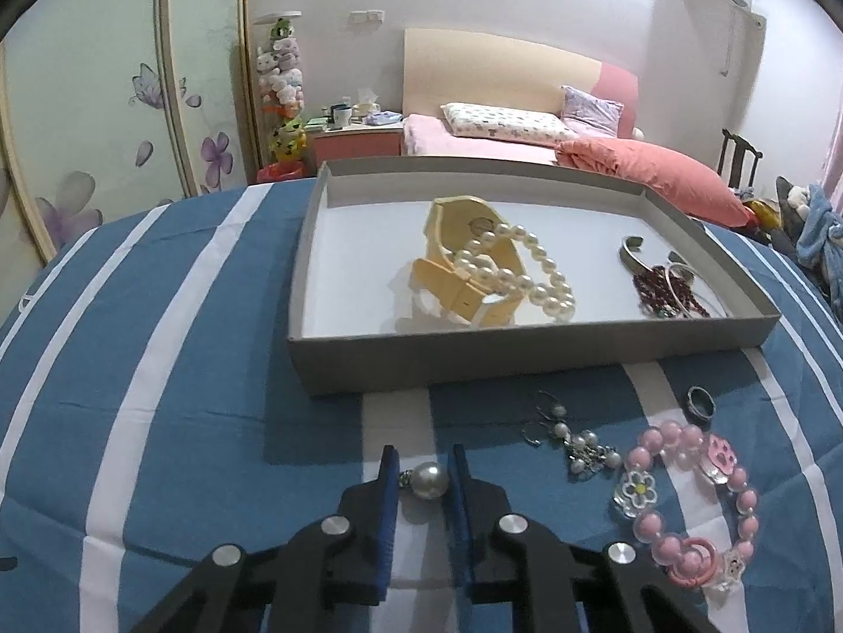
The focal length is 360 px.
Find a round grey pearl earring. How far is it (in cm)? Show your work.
Position in the image: (429, 480)
Opposite edges: (418, 465), (440, 497)
Size in the image = √((440 − 418)² + (497 − 465)²) = 39 px
Actual size ≈ 1.3 cm
Distance from the camera = focal length × actual size / size in the image = 360 × 1.3 / 39 = 12.0 cm
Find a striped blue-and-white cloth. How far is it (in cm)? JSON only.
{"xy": [142, 425], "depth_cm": 12.8}
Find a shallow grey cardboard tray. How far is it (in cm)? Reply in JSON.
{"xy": [359, 362], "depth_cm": 12.9}
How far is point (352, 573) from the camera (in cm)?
6.5
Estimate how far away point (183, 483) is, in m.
0.114
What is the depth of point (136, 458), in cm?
11.7
